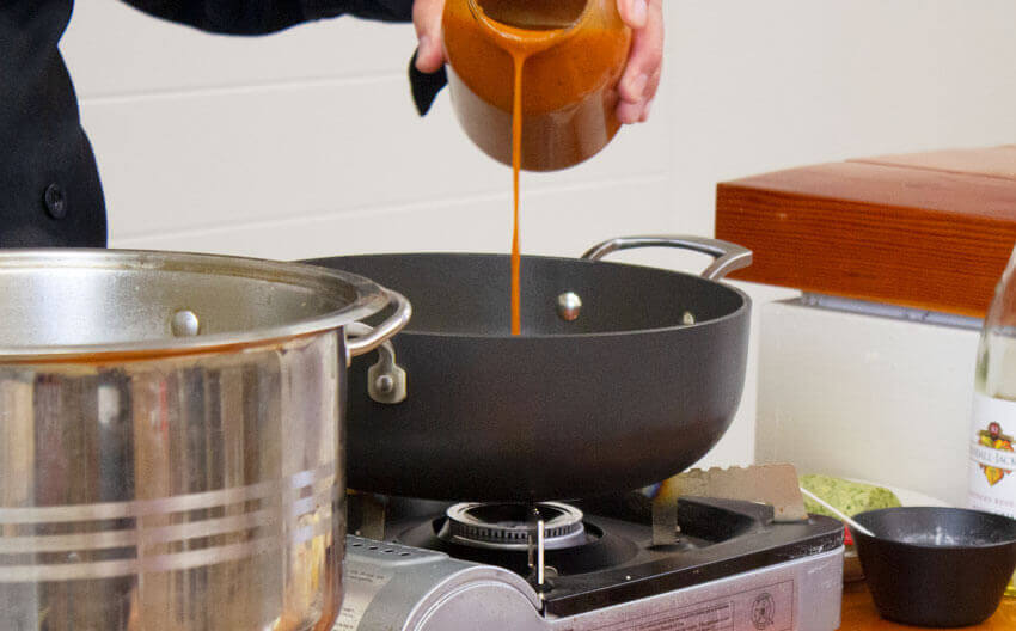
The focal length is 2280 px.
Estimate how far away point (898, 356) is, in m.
2.012
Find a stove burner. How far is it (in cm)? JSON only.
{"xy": [514, 525], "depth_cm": 155.3}
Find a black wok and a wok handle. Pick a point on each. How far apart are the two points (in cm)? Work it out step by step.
Black wok: at (548, 373), depth ≈ 144.5 cm
Wok handle: at (697, 244), depth ≈ 179.7 cm
Gap across the image ≈ 15.5 cm
Depth gap = 179.7 - 144.5 = 35.2 cm
Distance = √(gap across the image² + depth gap²) = √(15.5² + 35.2²) = 38.5 cm
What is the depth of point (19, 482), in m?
1.175
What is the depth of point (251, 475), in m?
1.221
